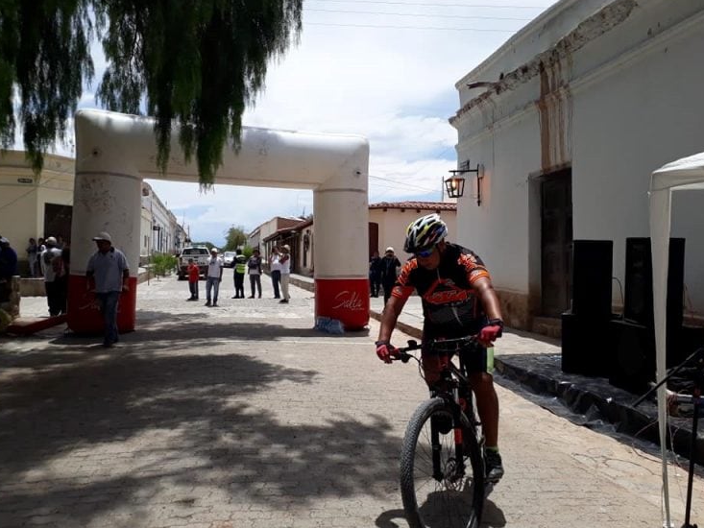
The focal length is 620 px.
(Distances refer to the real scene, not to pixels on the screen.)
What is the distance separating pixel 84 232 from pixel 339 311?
15.1 ft

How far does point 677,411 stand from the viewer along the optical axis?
4967 mm

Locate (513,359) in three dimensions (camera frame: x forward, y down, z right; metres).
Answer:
(8.29, 1.28, 2.17)

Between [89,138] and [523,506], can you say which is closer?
[523,506]

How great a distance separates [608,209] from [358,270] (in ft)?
15.0

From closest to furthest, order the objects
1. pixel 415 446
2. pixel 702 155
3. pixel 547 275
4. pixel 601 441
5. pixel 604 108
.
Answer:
pixel 415 446 → pixel 702 155 → pixel 601 441 → pixel 604 108 → pixel 547 275

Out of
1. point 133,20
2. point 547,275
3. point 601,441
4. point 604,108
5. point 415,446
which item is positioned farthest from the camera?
point 547,275

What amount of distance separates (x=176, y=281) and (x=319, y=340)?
22809 mm

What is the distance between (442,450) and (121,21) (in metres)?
6.63

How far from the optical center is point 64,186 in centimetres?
2301

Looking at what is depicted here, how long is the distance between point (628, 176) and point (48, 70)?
7.90 m

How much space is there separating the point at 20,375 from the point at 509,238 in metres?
8.55

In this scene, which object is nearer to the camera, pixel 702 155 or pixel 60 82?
pixel 702 155

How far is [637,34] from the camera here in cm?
824

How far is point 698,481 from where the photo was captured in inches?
175

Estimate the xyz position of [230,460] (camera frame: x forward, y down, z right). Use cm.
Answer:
(439, 140, -87)

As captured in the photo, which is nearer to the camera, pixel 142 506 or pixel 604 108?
pixel 142 506

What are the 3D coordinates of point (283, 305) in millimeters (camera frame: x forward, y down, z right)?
(17582, 1188, -1936)

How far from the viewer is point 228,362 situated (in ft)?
27.2

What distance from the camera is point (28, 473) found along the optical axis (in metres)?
4.16

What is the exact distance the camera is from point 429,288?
3737 mm

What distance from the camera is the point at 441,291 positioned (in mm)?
3713

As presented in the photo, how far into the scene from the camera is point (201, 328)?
11891mm
